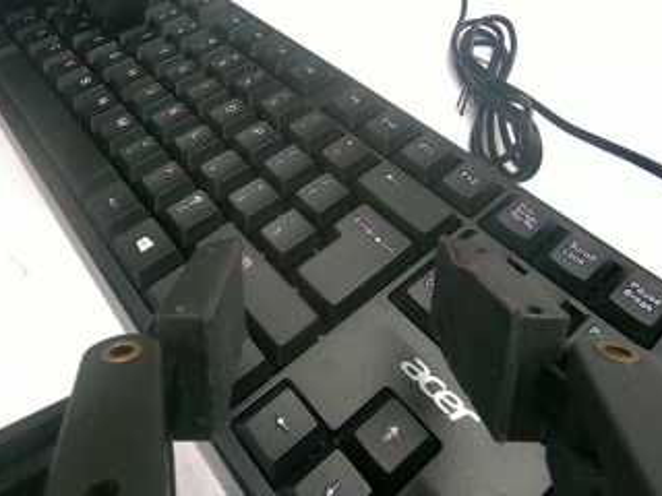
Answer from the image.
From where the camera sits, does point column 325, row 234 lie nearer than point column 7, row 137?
Yes

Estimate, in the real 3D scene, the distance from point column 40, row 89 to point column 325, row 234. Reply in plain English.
A string stretched from point column 40, row 89 to point column 325, row 234 would measure 15.0 centimeters.

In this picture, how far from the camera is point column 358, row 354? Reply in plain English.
Looking through the camera, point column 358, row 354 is about 12.4 centimeters away.

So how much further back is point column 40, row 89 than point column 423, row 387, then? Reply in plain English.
In this image, point column 40, row 89 is behind point column 423, row 387 by roughly 7.1 centimeters.

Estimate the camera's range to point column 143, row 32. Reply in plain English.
Point column 143, row 32 lies at roughly 21.4 centimeters from the camera.

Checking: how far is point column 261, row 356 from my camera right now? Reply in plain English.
In camera coordinates, point column 261, row 356 has a depth of 12.0 centimeters.

